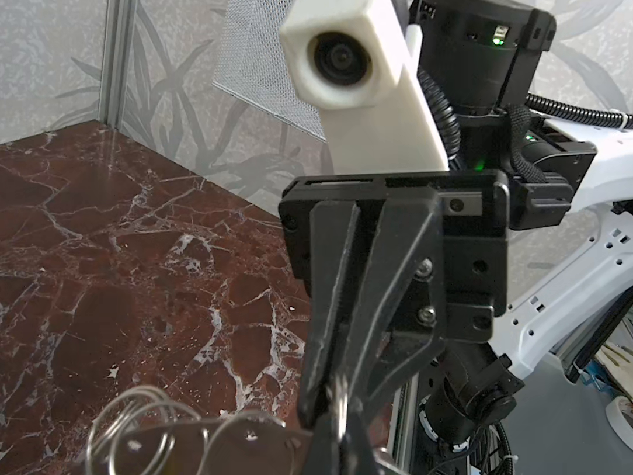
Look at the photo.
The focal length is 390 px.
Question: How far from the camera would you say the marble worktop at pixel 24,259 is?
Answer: 50.7 cm

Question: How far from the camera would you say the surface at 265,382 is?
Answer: 49.2 cm

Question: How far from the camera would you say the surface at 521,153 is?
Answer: 25.5 cm

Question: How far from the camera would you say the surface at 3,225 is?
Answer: 53.4 cm

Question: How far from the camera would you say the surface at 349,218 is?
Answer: 15.5 cm

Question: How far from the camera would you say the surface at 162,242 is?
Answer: 61.1 cm

